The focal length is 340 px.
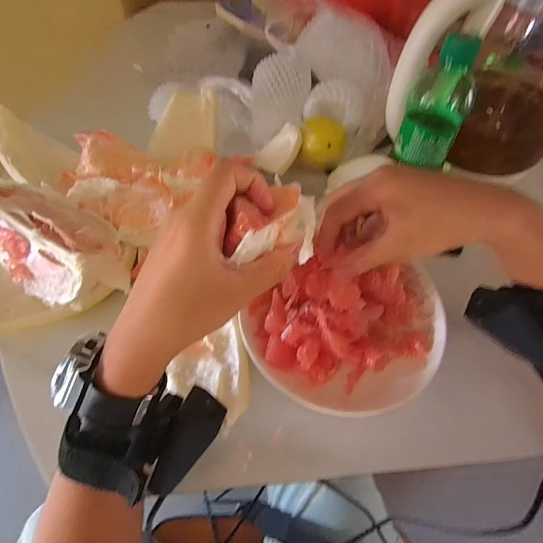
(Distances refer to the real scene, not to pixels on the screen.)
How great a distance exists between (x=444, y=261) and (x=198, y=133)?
323 millimetres

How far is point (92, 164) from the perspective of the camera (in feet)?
1.182

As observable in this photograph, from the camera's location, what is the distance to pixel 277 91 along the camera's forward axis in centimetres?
42.2

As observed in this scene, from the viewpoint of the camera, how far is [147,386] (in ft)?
0.648

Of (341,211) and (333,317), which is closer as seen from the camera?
(341,211)

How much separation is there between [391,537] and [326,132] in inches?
21.27

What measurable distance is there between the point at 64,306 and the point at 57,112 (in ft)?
3.868

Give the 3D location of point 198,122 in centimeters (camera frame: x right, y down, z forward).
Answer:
(-8.8, -18.0, 40.9)

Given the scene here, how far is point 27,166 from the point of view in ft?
1.248

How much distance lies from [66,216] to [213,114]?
8.22 inches

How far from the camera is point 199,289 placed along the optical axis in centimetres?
18.4

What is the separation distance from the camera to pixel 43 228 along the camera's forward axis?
0.939ft

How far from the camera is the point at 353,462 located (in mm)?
271

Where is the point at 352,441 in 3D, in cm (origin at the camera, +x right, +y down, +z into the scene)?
(6.6, 13.8, 27.6)

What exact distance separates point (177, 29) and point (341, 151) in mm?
419

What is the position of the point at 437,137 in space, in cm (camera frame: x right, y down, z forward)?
(16.5, -13.4, 33.8)

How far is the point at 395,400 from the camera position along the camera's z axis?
26.4 cm

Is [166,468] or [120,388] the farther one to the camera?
[166,468]

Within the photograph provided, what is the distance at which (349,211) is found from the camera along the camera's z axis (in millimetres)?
241

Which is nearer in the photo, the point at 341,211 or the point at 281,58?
the point at 341,211

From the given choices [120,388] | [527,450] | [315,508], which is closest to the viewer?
[120,388]

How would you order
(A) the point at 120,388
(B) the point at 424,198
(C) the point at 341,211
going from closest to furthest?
(A) the point at 120,388 → (B) the point at 424,198 → (C) the point at 341,211

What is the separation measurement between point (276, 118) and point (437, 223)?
0.281 metres
